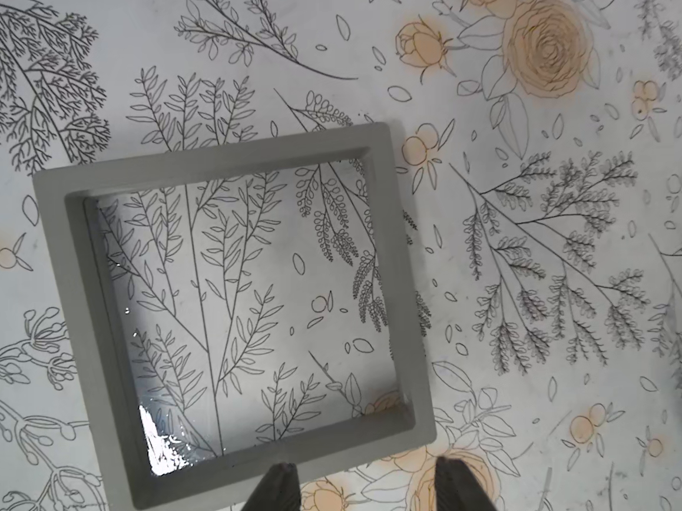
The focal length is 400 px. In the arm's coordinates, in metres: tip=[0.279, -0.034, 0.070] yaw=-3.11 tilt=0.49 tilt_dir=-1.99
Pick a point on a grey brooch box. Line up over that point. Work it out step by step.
Grey brooch box: pixel (151, 502)
Going straight down, the gripper lands at: (325, 386)
Error right in the image ≈ -0.060 m
Error up in the image ≈ -0.026 m
Image right, in the arm's axes = (cos(yaw), sin(yaw)) = (cos(-3.11), sin(-3.11)) = (-1.000, -0.032)
Image up, in the arm's axes = (-sin(yaw), cos(yaw)) = (0.032, -1.000)
Move = error right × image right + error up × image up = -0.060 × (-1.000, -0.032) + (-0.026) × (0.032, -1.000) = (0.059, 0.028) m
Goal = tip + move = (0.279, -0.034) + (0.059, 0.028) = (0.338, -0.006) m
Distance to move = √(0.059² + 0.028²) = 0.065 m
Lined up before the move (within 0.02 m)? 0.065 ≥ 0.02, so no
